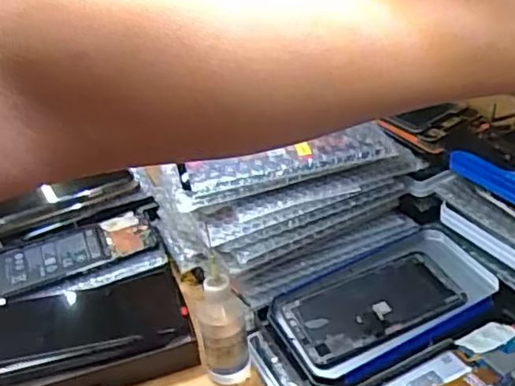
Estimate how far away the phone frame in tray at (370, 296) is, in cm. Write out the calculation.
Opposite edges: (292, 351), (476, 260)
Physical size ≈ 16.7 cm
Apparent size = √((476 − 292)² + (351 − 260)²) = 205 px
Focal length ≈ 610 px
Depth = focal length × physical size / apparent size = 610 × 16.7 / 205 = 49.7 cm
